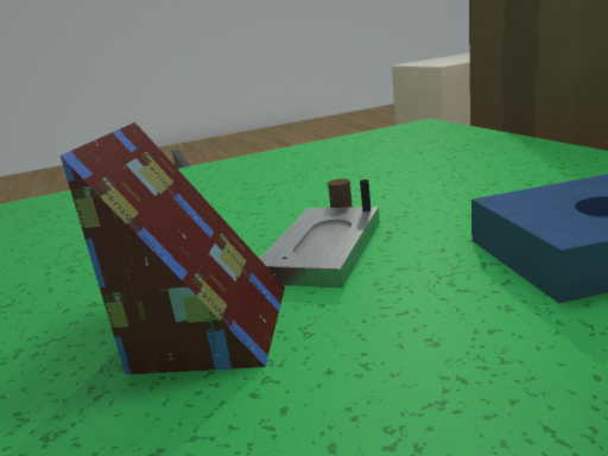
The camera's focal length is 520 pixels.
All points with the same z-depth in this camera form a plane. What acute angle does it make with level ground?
around 69°
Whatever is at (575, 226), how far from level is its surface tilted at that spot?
around 0°
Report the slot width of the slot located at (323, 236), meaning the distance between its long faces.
around 1.5 in
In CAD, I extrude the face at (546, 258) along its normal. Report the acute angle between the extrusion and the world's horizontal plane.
around 0°
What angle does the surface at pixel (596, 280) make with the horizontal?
around 90°
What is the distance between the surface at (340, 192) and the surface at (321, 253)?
around 4.5 in
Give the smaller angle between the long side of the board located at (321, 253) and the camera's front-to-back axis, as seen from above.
around 22°
